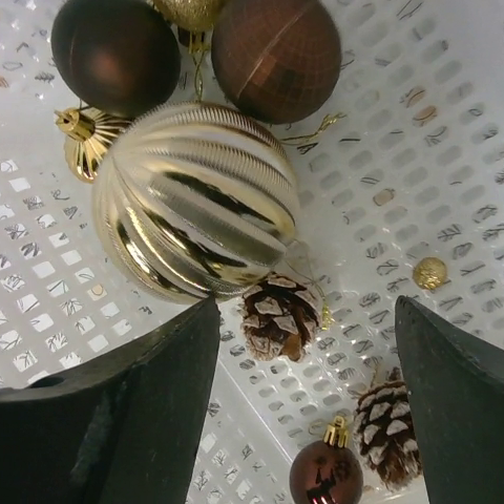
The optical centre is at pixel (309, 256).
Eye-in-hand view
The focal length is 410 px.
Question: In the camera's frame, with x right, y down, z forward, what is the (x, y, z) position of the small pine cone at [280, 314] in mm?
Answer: (-12, 24, 174)

